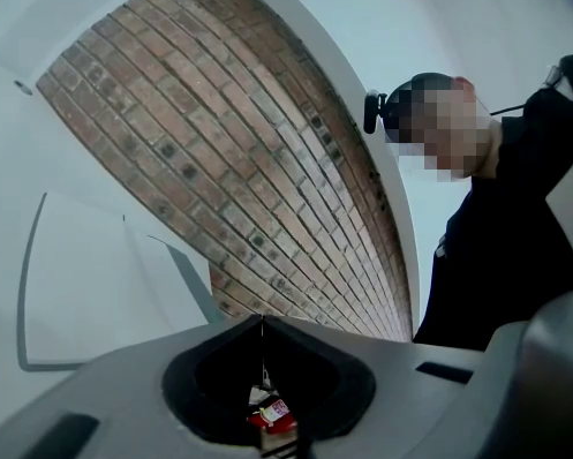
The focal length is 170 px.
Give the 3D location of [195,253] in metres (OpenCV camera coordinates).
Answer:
(-0.248, 0.066, 0.433)

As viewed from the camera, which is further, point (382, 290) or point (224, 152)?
point (382, 290)

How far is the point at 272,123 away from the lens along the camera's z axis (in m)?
0.46

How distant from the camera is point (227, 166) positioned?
435 mm

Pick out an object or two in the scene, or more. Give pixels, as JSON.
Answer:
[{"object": "person", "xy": [514, 239]}, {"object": "notebook", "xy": [77, 285]}]

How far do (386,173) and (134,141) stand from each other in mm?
818

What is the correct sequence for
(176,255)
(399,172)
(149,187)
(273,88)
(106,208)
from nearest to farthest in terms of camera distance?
(106,208)
(176,255)
(149,187)
(273,88)
(399,172)

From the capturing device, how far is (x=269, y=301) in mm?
623

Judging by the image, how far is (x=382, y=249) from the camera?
0.89 meters

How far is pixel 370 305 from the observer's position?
3.364 feet

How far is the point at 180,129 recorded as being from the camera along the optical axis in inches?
13.82

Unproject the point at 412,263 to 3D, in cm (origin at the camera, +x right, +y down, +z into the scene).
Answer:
(74.9, 19.8, 93.6)

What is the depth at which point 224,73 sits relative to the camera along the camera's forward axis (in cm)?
35.6

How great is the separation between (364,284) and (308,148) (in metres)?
0.76

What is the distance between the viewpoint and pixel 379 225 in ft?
2.69

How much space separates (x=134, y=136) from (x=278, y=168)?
40.3cm

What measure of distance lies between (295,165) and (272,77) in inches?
10.94

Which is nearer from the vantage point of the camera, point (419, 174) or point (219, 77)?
point (219, 77)
